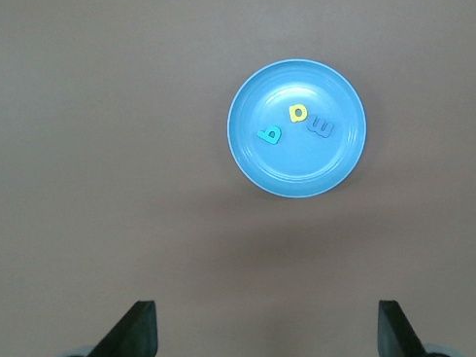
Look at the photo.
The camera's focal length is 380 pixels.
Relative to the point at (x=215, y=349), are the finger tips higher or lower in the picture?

The finger tips are higher in the picture.

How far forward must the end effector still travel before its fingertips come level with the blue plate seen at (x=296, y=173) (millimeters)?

Around 403mm forward.

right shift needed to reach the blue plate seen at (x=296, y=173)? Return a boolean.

true

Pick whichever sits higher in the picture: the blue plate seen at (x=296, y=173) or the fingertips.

In the picture, the blue plate seen at (x=296, y=173) appears higher than the fingertips.

